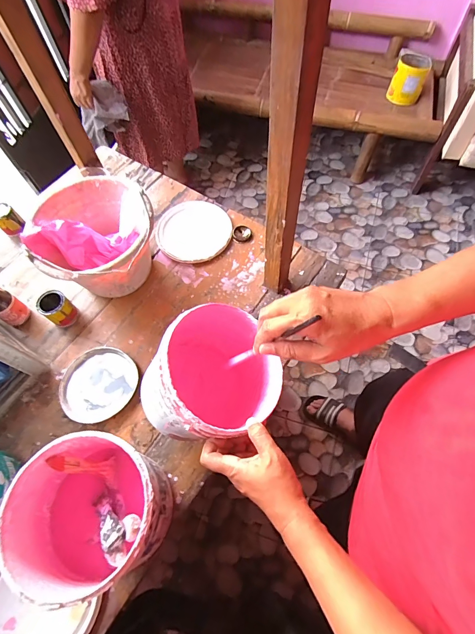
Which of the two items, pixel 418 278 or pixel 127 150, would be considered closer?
pixel 418 278

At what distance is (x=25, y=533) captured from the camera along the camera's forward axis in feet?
1.45

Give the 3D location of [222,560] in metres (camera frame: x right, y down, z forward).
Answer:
(-0.050, 0.842, 1.163)

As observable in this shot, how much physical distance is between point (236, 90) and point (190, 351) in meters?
1.74

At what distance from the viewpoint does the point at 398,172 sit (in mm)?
1850

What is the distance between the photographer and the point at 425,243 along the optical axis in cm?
164.3

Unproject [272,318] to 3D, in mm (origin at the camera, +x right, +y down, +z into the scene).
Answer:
(37, 2, 353)

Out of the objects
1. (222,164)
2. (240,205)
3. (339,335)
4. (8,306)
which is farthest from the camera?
(222,164)

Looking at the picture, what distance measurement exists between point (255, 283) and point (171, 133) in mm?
1208

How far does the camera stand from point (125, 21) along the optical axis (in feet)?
3.91

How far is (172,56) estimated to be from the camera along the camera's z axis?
54.71 inches

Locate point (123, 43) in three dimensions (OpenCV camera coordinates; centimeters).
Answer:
(-42.3, -101.7, 125.0)

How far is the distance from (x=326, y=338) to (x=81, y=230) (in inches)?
21.34

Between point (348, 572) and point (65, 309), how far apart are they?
657 mm

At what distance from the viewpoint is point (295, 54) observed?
32.7 cm

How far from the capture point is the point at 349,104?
5.718ft

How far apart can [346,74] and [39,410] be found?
7.088ft

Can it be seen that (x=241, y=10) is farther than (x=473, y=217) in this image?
Yes

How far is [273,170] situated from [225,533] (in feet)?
4.05

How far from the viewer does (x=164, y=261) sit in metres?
0.80

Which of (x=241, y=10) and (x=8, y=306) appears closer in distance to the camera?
(x=8, y=306)

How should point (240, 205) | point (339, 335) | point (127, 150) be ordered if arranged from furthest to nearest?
point (240, 205) → point (127, 150) → point (339, 335)

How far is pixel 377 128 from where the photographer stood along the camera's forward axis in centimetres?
160.1
